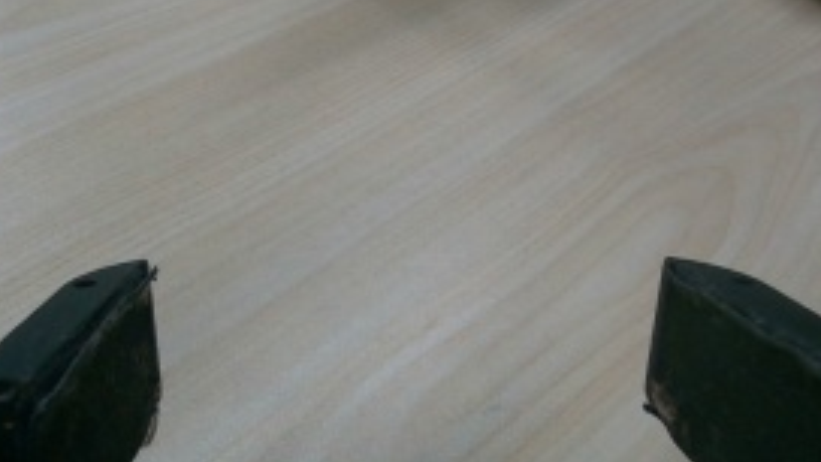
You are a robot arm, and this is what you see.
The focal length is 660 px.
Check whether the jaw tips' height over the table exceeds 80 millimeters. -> no
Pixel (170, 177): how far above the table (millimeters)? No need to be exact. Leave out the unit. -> 0
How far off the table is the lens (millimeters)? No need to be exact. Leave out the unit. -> 129
